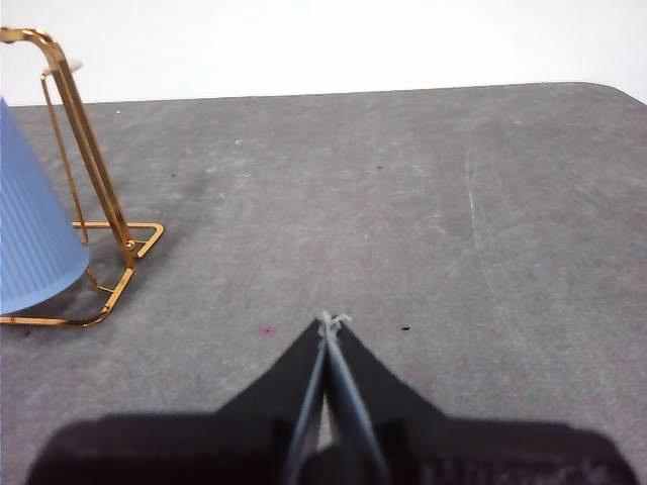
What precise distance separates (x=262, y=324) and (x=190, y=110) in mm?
469

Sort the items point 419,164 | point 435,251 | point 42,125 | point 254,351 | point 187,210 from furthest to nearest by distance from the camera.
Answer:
point 42,125
point 419,164
point 187,210
point 435,251
point 254,351

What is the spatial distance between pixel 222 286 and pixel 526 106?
0.495 meters

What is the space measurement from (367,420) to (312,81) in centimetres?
68.0

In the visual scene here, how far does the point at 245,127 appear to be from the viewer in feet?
1.966

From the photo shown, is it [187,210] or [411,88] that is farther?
[411,88]

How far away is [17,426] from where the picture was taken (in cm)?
24.1

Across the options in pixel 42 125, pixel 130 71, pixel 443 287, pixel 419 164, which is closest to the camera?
pixel 443 287

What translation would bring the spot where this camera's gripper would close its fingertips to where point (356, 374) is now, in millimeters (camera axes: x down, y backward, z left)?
(2, 40, -5)

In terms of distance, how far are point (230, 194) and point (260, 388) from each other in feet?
1.235

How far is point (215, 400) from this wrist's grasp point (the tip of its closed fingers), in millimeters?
147

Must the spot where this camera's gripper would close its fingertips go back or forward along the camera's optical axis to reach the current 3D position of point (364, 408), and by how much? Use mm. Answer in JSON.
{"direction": "back", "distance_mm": 52}

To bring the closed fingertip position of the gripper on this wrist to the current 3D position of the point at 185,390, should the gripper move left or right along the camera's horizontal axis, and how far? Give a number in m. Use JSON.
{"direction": "left", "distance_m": 0.082}

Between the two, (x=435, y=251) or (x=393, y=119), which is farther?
(x=393, y=119)

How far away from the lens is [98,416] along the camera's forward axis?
0.804ft

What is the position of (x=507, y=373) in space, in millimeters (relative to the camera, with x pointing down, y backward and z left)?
(75, -258, -99)

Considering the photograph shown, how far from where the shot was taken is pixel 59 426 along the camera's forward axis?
24.0 cm

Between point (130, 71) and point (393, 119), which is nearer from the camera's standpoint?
point (393, 119)

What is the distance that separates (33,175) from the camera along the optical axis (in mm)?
258

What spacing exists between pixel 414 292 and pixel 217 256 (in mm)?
157

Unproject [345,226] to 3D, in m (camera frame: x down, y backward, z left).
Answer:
(-0.012, -0.391, -0.012)

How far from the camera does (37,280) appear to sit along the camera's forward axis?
10.26 inches

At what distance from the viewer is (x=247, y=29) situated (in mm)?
658

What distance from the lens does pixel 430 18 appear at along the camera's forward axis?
0.647 meters

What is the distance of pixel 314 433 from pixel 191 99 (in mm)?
688

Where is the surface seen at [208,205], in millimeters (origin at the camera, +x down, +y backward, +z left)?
(-34, -431, 116)

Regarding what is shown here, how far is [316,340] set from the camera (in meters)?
0.111
